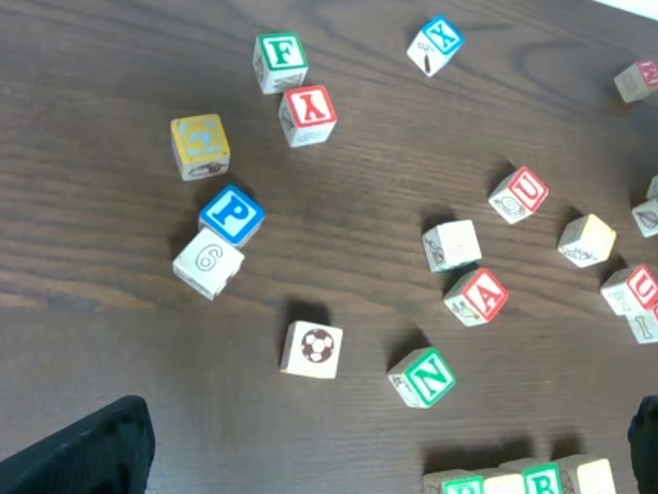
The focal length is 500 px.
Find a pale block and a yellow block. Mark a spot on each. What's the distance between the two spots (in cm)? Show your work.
Pale block: at (311, 351), depth ≈ 30.2 cm
Yellow block: at (198, 137), depth ≈ 31.1 cm
Offset across the image ≈ 15.1 cm
Depth offset = 31.1 − 30.2 = 0.9 cm
Total distance = √(offset across the image² + depth offset²) = √(15.1² + 0.9²) = 15.1 cm
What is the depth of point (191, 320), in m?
0.311
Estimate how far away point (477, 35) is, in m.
0.465
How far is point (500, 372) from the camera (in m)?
0.380
